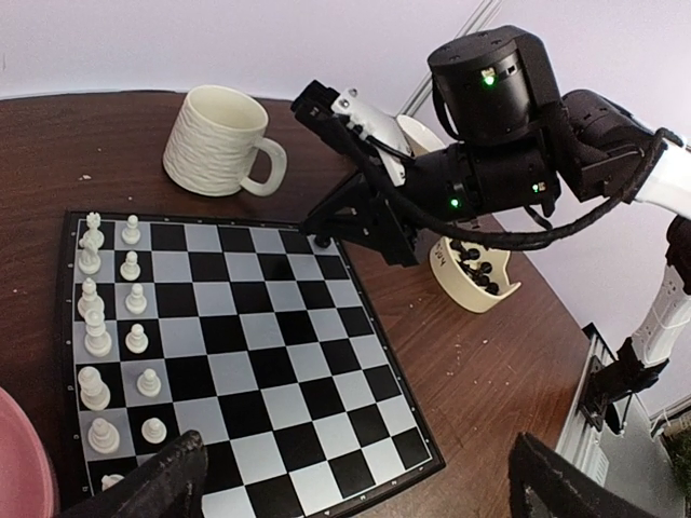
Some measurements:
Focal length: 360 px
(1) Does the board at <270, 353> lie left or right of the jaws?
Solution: Left
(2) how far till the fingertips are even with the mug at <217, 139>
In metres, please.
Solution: Approximately 0.266 metres
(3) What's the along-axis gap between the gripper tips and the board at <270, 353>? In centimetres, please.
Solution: Approximately 15.6 centimetres
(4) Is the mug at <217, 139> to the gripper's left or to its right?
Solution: Left
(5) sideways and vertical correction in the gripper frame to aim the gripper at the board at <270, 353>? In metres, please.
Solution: 0.068 metres left, then 0.083 metres down
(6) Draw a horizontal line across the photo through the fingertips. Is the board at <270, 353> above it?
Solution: Yes
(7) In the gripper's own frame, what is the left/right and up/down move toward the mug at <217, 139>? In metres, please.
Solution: 0.132 metres left, then 0.070 metres up
